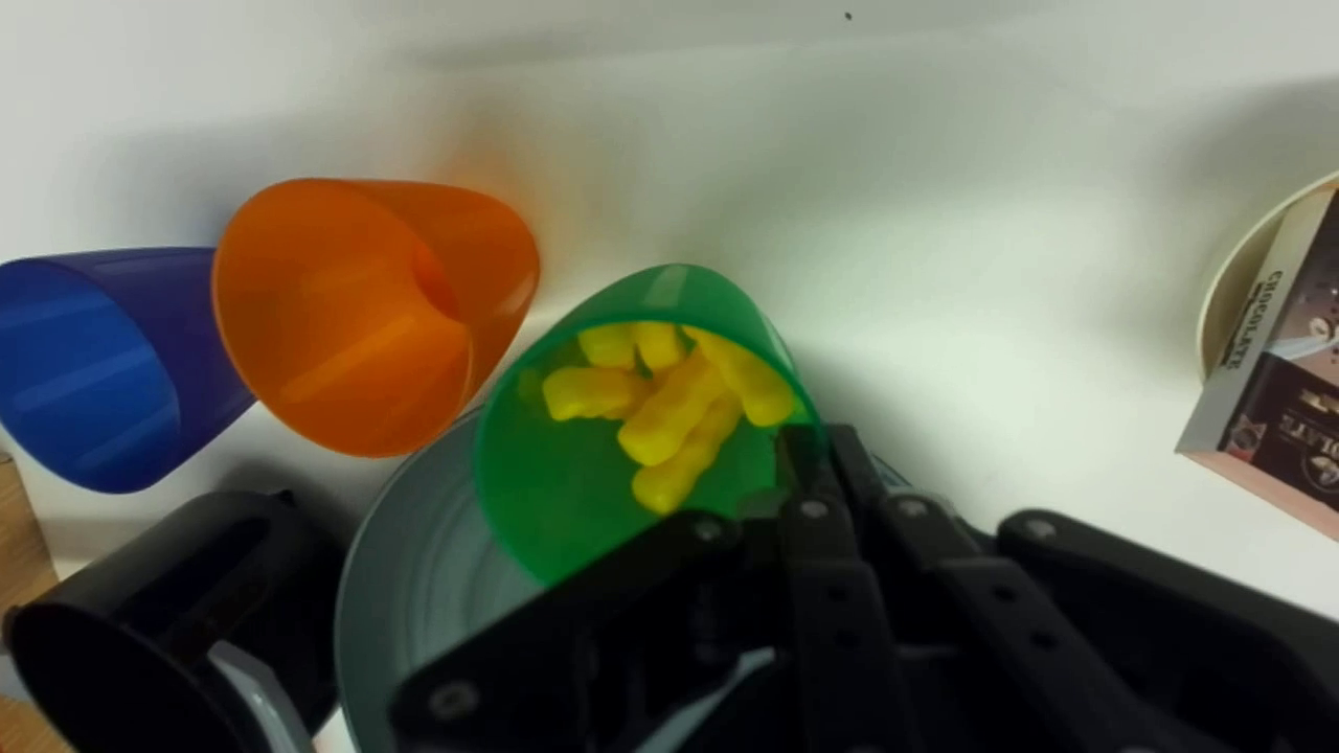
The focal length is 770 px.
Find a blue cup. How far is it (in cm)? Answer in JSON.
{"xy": [94, 365], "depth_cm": 28.2}
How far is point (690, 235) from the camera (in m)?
0.261
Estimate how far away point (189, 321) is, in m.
0.243
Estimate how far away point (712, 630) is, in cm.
12.3
